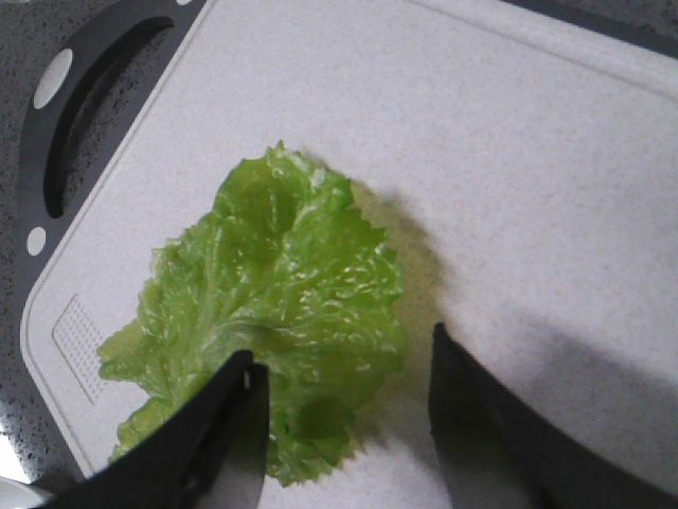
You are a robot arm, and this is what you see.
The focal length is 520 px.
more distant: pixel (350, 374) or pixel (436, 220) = pixel (436, 220)
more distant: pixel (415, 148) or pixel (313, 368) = pixel (415, 148)
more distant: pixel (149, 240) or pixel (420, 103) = pixel (149, 240)
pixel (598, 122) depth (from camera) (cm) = 15
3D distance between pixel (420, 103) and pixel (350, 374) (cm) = 9
